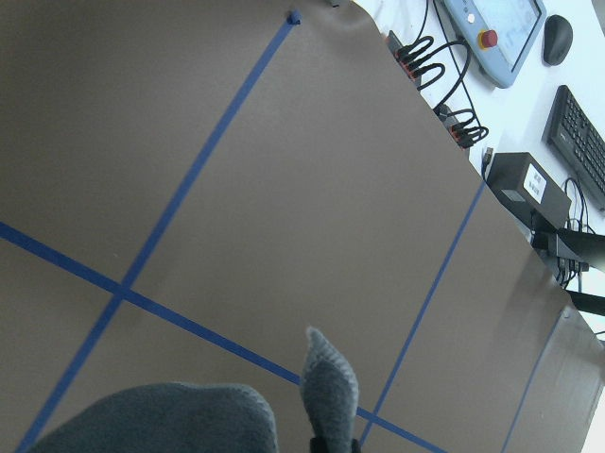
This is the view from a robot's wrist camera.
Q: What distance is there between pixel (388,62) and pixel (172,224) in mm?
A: about 336 mm
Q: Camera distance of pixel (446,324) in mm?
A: about 684 mm
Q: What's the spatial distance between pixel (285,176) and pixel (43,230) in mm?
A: about 234 mm
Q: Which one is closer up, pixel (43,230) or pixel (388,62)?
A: pixel (43,230)
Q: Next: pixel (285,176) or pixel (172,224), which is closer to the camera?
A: pixel (172,224)
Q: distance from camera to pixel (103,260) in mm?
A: about 379 mm
